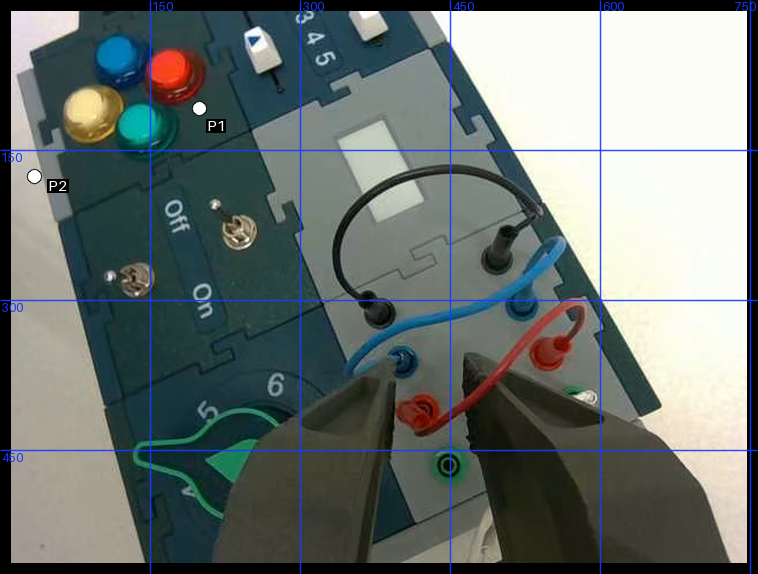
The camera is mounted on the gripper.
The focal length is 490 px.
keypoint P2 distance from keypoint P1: 19.6 cm
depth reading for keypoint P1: 25.3 cm
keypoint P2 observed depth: 36.7 cm
